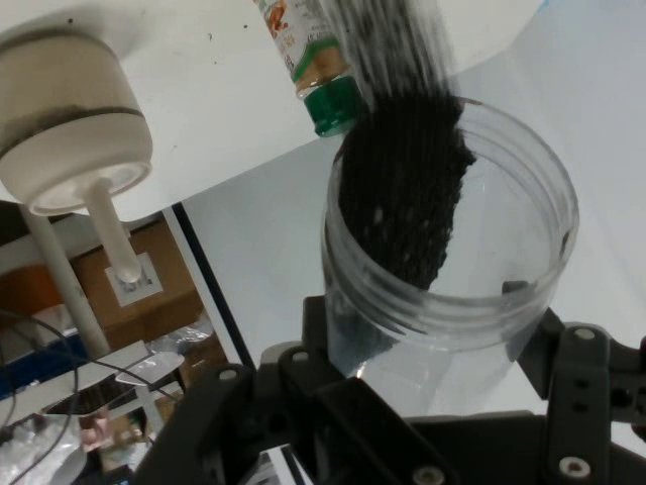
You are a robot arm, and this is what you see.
- the spot at pixel 83,324 to the spot at pixel 38,296 dist (inches): 5.2
- further back: the spot at pixel 38,296 or the spot at pixel 32,50: spot at pixel 38,296
- the spot at pixel 304,208 camera depth (inches): 43.4
- the spot at pixel 221,22 observed depth (inches): 15.8
- farther item, the spot at pixel 579,435 vs the spot at pixel 83,324: spot at pixel 83,324
- the spot at pixel 202,314 range from camera (inches): 53.0
- d(the spot at pixel 32,50, the spot at pixel 202,314) (inches): 42.3
- the spot at pixel 221,22 / the spot at pixel 579,435 distance (inches): 14.3
